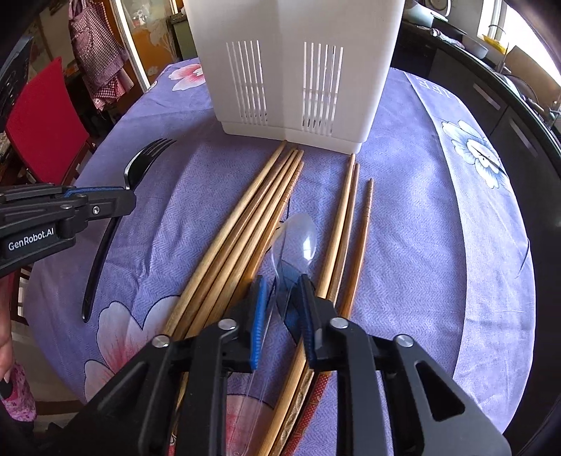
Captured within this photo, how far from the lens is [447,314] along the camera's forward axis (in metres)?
0.112

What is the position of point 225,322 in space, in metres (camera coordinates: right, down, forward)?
(-0.021, 0.036, 0.079)

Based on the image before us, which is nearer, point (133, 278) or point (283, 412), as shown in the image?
point (283, 412)

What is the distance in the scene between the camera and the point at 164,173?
0.176m

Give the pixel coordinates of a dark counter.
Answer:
[491, 105]

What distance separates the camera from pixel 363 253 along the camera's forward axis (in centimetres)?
13.3

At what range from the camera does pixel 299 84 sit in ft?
0.407

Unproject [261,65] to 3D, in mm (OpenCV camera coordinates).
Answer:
(-12, -114, 116)

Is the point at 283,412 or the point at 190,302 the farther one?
the point at 190,302

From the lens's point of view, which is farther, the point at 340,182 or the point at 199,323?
the point at 340,182

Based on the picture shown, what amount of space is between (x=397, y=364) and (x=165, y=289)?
14.0 centimetres

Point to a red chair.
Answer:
[42,126]

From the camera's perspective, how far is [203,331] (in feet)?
0.237

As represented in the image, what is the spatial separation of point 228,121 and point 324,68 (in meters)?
0.101

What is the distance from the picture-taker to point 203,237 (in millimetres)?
146

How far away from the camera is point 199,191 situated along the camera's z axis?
164 mm

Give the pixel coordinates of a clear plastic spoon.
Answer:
[302,237]

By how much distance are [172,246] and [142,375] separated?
107 millimetres

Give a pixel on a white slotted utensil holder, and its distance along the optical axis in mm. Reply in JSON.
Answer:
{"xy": [290, 69], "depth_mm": 114}

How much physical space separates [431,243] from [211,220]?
16.8cm

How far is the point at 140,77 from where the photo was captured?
713mm
